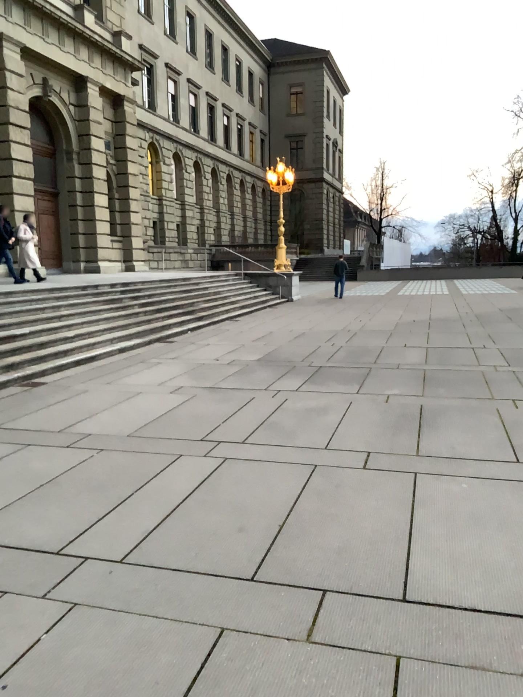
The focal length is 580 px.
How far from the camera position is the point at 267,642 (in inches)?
95.6

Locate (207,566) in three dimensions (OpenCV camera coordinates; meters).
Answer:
(-0.28, 1.18, 3.04)

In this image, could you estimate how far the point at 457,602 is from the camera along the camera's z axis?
8.79 ft

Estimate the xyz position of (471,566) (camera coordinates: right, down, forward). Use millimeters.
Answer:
(1079, 1154, 2977)

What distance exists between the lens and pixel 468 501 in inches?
148

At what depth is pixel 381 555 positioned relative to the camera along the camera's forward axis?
3.11 metres

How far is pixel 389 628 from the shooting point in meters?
2.49

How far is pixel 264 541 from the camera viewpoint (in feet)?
10.8

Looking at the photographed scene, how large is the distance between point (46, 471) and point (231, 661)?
270cm

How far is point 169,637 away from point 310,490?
175 cm

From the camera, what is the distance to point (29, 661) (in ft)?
7.75

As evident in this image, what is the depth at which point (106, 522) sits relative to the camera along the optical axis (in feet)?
11.7

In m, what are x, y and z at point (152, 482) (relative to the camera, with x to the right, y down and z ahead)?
(-0.79, 1.03, 4.25)

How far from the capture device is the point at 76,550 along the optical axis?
3.24 metres

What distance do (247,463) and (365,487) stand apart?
100 centimetres
